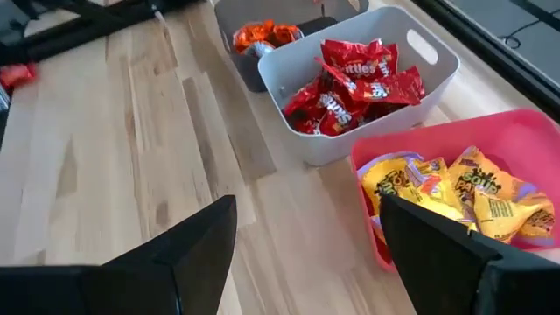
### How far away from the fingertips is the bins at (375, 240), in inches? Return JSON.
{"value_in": 7}

